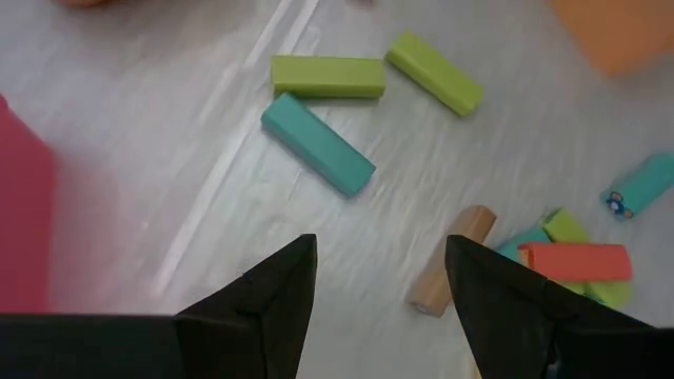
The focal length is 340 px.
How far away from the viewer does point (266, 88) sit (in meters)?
0.227

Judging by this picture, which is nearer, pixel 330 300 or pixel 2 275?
pixel 2 275

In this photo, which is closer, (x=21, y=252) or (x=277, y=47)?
(x=21, y=252)

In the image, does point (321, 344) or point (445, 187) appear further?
point (445, 187)

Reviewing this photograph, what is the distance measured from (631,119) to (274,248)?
0.327 meters

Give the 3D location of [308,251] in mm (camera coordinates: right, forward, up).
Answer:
(-9, 92, -16)

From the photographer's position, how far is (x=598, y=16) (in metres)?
0.288

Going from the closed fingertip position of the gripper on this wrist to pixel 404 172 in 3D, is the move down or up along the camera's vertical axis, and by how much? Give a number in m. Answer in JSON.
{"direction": "up", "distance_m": 0.033}

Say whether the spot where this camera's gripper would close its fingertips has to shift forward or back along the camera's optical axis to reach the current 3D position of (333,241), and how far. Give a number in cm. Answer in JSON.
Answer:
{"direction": "forward", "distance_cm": 10.3}

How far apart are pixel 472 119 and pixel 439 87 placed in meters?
0.038

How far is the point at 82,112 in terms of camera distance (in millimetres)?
198

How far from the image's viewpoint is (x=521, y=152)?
262mm

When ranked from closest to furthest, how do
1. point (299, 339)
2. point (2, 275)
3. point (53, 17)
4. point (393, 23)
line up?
1. point (299, 339)
2. point (2, 275)
3. point (53, 17)
4. point (393, 23)

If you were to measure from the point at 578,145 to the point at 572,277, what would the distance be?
122mm

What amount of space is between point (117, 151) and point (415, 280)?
0.645ft

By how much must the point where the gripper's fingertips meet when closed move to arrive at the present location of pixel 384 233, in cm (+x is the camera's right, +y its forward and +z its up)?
(1.9, 11.2, -0.7)

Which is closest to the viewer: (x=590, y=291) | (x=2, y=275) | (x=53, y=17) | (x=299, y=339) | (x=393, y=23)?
(x=299, y=339)

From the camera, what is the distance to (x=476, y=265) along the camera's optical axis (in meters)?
0.082

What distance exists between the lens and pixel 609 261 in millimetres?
223

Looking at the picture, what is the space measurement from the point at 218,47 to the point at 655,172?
0.349m

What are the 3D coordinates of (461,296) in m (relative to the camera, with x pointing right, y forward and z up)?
(0.033, 0.092, -0.028)

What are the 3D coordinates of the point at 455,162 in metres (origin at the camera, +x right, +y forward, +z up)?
(0.083, 0.246, 0.022)

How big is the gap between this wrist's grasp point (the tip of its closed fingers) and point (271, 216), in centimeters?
11.1

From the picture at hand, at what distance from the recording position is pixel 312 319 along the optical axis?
19.9cm

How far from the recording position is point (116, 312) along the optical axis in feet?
0.584

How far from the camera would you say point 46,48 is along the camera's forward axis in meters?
0.201

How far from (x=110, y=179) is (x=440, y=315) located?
20.4 centimetres
